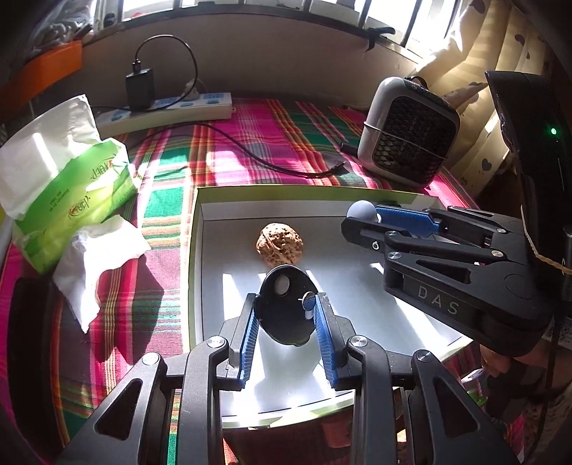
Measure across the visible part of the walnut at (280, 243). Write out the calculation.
True size: about 3.0 cm
Endpoints: (256, 248), (302, 240)
Apparent size = sqrt((302 - 256)^2 + (248 - 240)^2) = 47 px
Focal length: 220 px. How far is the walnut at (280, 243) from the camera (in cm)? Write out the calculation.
Distance from the camera = focal length * true size / apparent size = 220 * 3.0 / 47 = 14.0 cm
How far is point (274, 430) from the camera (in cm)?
9.2
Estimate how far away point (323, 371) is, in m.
0.12
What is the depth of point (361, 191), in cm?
17.4
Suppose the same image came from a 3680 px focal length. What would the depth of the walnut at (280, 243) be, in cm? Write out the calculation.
Distance from the camera = focal length * true size / apparent size = 3680 * 3.0 / 47 = 234.9 cm
